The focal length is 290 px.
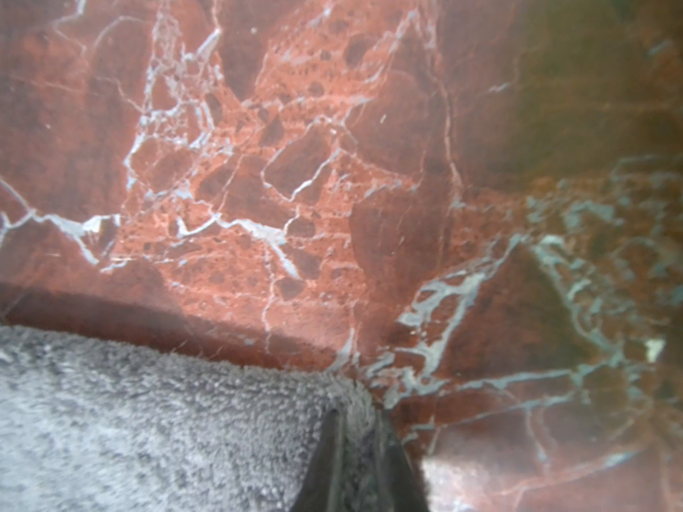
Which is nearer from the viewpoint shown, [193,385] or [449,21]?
[449,21]

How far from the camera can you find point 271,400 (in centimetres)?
10.6

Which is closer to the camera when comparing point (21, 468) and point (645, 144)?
point (645, 144)

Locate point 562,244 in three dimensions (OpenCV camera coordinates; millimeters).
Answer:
(66, -3, 83)

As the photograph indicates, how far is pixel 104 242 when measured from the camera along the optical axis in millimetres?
123

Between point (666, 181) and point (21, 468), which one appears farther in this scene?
point (21, 468)

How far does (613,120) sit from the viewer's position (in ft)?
0.258

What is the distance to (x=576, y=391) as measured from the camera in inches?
3.33

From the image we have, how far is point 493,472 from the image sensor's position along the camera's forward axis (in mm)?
92

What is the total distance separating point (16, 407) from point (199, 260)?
0.104 m

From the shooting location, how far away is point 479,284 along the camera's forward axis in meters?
0.090

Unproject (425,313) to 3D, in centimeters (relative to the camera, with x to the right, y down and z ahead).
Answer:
(2.8, 1.8, 9.4)

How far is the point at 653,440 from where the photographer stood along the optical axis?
3.17 inches

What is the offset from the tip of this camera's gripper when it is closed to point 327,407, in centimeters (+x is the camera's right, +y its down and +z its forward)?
(-0.8, -0.2, 0.7)

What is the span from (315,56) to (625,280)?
11.6cm

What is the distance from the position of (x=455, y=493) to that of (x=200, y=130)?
150 mm

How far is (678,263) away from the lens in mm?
77

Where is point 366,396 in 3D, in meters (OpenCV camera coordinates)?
(0.009, 0.046, 0.099)

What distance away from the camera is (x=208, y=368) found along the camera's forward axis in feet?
0.370

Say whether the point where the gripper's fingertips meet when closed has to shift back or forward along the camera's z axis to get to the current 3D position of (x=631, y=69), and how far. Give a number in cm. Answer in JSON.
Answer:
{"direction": "back", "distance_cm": 1.7}

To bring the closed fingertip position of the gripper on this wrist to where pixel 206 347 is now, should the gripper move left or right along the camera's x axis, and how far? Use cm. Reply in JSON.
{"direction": "left", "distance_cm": 5.6}

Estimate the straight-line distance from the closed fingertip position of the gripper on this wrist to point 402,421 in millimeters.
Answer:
18

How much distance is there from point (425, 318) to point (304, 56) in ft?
0.301

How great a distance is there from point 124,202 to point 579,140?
0.161 metres

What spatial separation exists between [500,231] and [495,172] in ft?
0.056
